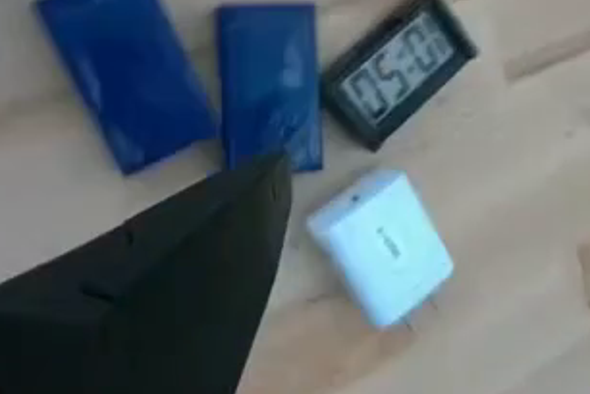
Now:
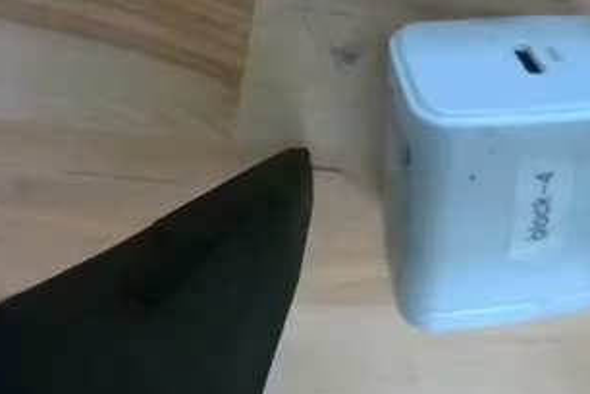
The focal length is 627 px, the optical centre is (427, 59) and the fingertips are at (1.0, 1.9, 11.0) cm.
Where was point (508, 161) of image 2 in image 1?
[361, 232]
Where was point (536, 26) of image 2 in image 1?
[353, 186]
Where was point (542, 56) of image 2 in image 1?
[358, 193]
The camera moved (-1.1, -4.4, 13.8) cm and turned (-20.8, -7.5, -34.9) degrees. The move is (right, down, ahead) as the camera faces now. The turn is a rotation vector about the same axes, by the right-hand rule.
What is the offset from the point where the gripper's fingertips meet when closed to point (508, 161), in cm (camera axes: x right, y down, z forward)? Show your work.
Same point in image 1: (361, 232)
Lens distortion: small
Without the rotation = (361, 232) rotated by (20.8, 7.5, 34.9) degrees = (422, -30)
Shift in y = -30 - 161 = -191 px
Pixels from centre = -30 - 59 = -89 px
Depth = (focal length * move down - pixels from centre * move ahead) / shift = (627 * (-4.4) - (-89) * 13.8) / (-191) = (-2758.8 - (-1228.2)) / (-191) = -1530.6 / (-191) = 8.0 cm
Right of the camera = (x - centre x) * depth / focal length = (508 - 427) * 8.0 / 627 = 1.0 cm
Down from the camera = (y - centre y) * depth / focal length = (161 - 59) * 8.0 / 627 = 1.3 cm
Offset = (right, down, depth) - fingertips = (1.0, 1.3, 8.0) - (1.0, 1.9, 11.0) = (0.0, -0.6, -3.0) cm
Between the fingers? maybe
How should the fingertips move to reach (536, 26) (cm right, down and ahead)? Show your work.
Same point in image 1: (353, 186)
Lens distortion: small
Without the rotation = (353, 186) rotated by (20.8, 7.5, 34.9) degrees = (440, -71)
Shift in y = -71 - 26 = -97 px
Pixels from centre = -71 - 59 = -130 px
Depth = (focal length * move down - pixels from centre * move ahead) / shift = (627 * (-4.4) - (-130) * 13.8) / (-97) = (-2758.8 - (-1794)) / (-97) = -964.8 / (-97) = 9.9 cm
Right of the camera = (x - centre x) * depth / focal length = (536 - 427) * 9.9 / 627 = 1.7 cm
Down from the camera = (y - centre y) * depth / focal length = (26 - 59) * 9.9 / 627 = -0.5 cm
Offset = (right, down, depth) - fingertips = (1.7, -0.5, 9.9) - (1.0, 1.9, 11.0) = (0.7, -2.4, -1.1) cm
Between the fingers? no
